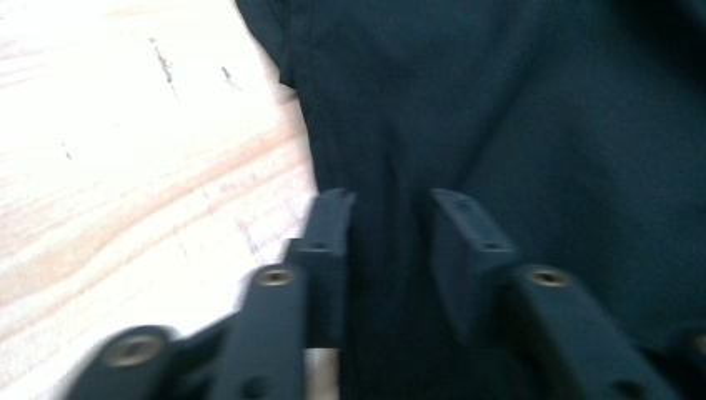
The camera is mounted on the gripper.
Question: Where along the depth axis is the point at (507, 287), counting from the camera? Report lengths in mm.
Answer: 73

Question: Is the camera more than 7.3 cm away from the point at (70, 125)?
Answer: yes

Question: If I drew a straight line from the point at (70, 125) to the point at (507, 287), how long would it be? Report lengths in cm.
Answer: 15.7

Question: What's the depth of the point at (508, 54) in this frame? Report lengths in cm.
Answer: 14.5

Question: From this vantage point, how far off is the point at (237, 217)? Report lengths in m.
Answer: 0.118

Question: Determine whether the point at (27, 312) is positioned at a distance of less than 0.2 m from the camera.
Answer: yes

